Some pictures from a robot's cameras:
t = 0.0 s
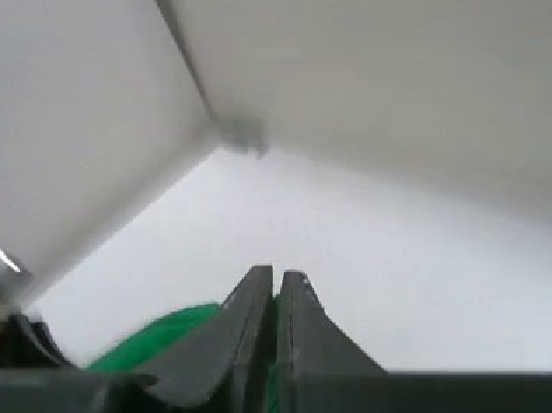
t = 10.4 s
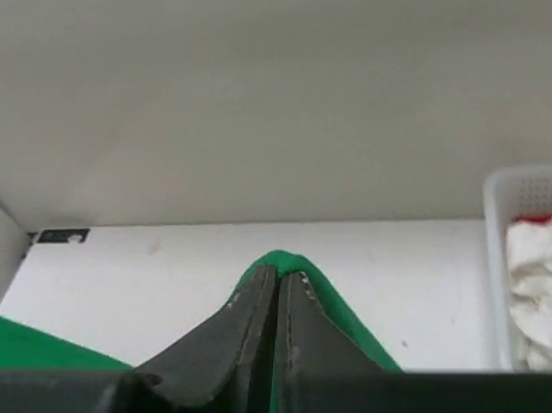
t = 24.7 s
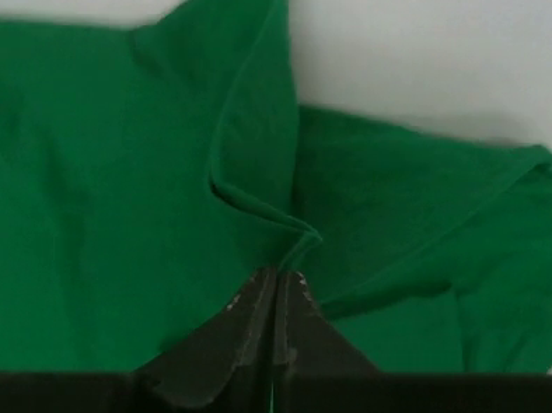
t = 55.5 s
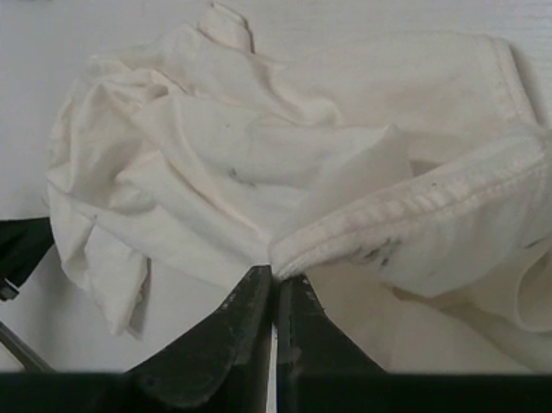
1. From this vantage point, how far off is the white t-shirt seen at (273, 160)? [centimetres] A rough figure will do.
That's 31cm.
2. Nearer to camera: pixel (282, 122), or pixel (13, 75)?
Pixel (282, 122) sits closer.
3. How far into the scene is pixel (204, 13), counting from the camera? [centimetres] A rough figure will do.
The depth is 40cm.
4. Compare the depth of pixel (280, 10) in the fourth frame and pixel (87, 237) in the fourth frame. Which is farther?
Pixel (87, 237) in the fourth frame is further away.
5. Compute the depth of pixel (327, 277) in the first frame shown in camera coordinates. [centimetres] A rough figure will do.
Depth: 66cm.
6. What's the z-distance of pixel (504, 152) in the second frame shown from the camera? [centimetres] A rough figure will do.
I'd say 74cm.
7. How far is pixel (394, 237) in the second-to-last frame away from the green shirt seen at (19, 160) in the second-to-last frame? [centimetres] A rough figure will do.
I get 18cm.
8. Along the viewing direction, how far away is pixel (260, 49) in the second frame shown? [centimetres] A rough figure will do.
Looks like 68cm.
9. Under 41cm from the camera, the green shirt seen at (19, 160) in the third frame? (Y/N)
Y
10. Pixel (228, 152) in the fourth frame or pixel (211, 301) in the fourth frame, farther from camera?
I think pixel (211, 301) in the fourth frame.
